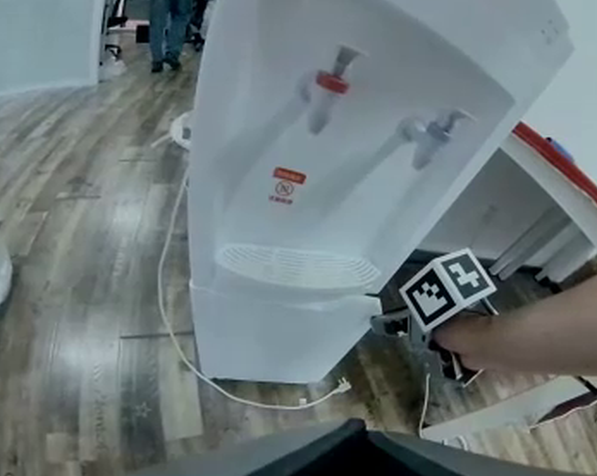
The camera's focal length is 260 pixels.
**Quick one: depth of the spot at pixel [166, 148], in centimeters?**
It's 137.2 centimeters away.

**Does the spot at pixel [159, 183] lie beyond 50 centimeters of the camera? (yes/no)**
Yes.

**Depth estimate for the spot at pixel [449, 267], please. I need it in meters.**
I'd say 0.266 meters.

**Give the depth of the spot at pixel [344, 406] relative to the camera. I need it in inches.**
The spot at pixel [344, 406] sits about 24.0 inches away.

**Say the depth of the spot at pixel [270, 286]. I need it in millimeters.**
Roughly 329 millimeters.

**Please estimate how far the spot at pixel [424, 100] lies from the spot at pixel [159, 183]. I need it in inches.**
Around 46.2 inches, point to point.

